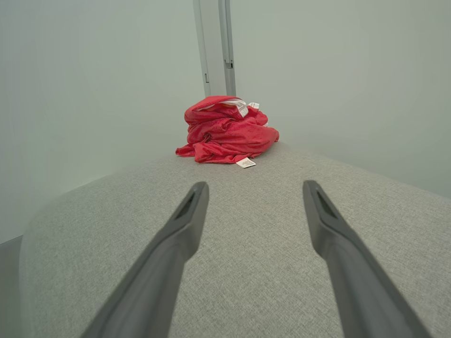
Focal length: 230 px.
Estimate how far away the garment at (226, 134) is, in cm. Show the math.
True size ~ 12.4 cm
Edge pixels: (226, 163), (228, 96)
Size in pixels = sqrt((228 - 226)**2 + (163 - 96)**2) = 67 px
Depth = focal length * true size / size in pixels = 230 * 12.4 / 67 = 42.6 cm
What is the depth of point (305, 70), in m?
0.75
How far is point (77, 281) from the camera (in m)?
0.25
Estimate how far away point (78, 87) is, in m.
0.70
